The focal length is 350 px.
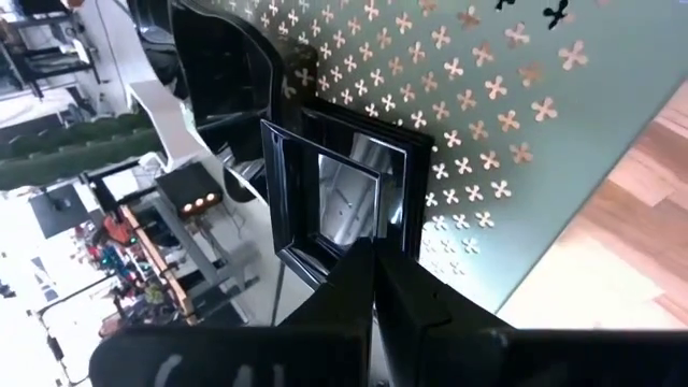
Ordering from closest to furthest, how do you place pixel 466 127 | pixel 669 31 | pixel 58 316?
1. pixel 669 31
2. pixel 466 127
3. pixel 58 316

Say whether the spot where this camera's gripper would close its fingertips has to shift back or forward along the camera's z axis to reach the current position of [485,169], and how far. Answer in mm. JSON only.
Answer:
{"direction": "forward", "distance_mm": 28}

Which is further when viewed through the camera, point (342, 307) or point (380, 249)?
point (380, 249)

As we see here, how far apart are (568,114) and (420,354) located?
0.091 m

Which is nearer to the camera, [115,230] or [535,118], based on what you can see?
[535,118]

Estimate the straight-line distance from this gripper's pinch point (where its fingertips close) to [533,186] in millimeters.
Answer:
63

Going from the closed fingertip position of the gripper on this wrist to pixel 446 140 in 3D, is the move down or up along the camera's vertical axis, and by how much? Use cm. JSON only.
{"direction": "up", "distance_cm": 4.3}

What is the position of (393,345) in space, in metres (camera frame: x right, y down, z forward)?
(0.011, 0.034, 0.080)

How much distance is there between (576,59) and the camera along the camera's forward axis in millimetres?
101

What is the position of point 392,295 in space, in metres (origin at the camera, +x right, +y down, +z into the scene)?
(0.010, 0.022, 0.079)

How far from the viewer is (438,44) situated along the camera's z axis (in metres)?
0.131

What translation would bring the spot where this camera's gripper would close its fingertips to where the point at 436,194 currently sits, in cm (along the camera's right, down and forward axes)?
(3.1, -2.0, 4.9)

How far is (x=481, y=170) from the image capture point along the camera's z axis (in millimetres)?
139

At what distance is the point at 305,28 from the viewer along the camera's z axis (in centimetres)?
17.9

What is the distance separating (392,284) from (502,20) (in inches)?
3.64

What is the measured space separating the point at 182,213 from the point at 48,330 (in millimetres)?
1604

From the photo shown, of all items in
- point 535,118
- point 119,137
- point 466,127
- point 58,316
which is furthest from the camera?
point 58,316

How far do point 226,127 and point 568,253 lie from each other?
0.924 feet

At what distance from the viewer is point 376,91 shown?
162mm

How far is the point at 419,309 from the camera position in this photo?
65 millimetres

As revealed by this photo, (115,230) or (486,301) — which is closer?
(486,301)

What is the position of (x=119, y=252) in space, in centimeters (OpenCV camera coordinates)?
(-233.7, 56.9, 355.7)

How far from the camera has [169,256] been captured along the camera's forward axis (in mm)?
3562

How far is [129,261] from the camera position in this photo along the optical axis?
139.69 inches

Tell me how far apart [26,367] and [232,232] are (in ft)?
7.183

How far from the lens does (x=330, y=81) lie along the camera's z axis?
17.9 centimetres

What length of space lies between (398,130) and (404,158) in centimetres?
1.8
